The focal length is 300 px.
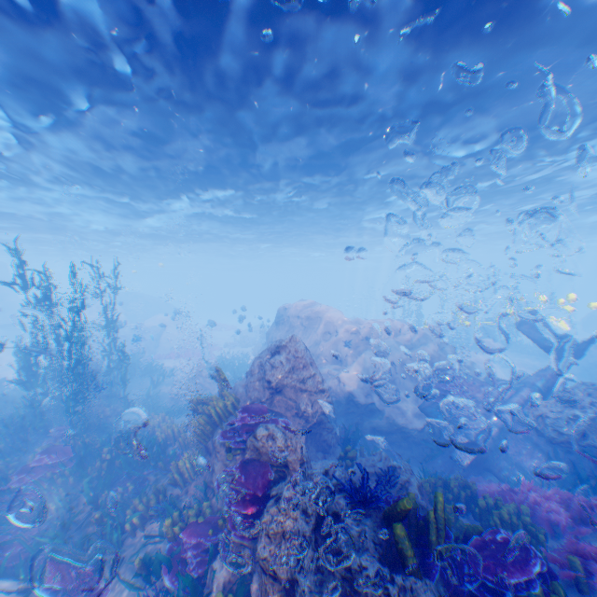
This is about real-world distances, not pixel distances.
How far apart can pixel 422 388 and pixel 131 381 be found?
58.5 ft

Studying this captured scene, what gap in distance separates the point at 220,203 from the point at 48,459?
1726cm

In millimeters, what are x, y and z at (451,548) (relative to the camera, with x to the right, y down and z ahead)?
(2453, 4028, 4801)

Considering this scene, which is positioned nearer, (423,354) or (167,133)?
(167,133)

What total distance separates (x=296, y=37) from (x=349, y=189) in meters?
12.2

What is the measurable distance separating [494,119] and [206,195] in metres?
15.9

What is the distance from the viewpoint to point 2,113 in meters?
10.4

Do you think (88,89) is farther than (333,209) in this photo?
No

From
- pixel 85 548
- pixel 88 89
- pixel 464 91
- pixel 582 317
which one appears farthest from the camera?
pixel 582 317

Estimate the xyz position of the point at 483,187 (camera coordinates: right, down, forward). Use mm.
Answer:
(12115, -7294, 19531)

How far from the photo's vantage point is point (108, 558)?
680 centimetres

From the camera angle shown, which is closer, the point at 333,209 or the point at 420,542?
the point at 420,542

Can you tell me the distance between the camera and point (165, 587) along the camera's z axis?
6.10 metres

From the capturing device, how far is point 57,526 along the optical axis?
7.65 meters

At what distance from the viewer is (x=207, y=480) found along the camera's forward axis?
306 inches

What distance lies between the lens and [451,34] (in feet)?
25.2

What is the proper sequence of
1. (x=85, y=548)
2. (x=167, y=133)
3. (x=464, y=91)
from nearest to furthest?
(x=85, y=548), (x=464, y=91), (x=167, y=133)

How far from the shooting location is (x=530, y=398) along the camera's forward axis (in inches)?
463

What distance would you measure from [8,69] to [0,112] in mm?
2888

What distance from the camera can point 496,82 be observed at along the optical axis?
951 cm

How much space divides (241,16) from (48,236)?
34784 mm

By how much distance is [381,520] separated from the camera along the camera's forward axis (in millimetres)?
4250

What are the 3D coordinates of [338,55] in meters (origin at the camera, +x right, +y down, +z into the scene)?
(1.09, -6.70, 8.23)
